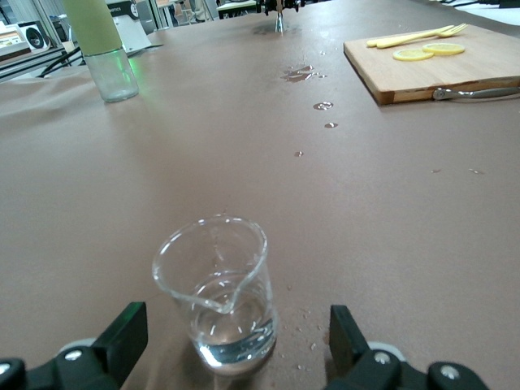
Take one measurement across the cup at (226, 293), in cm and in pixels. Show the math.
Actual span ≈ 5.4 cm
Edges: (183, 319), (267, 270)
Span in the image = √((267 - 183)² + (319 - 270)²) = 97 px
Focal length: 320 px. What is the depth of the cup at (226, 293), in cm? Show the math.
Distance from the camera = focal length · actual span / span in the image = 320 · 5.4 / 97 = 17.8 cm
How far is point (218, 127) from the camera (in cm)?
40.2
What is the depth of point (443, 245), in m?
0.189
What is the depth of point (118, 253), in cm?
22.9
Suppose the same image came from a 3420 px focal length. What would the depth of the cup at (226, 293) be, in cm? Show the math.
Distance from the camera = focal length · actual span / span in the image = 3420 · 5.4 / 97 = 190.4 cm
